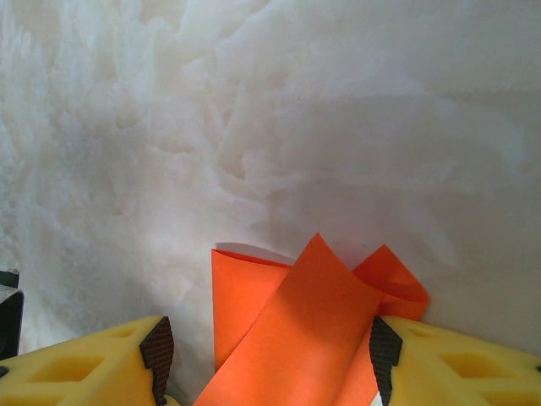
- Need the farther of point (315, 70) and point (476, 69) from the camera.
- point (315, 70)
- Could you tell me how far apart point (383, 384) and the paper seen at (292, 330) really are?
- approximately 1.2 inches
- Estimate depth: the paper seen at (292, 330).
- approximately 4.2 inches
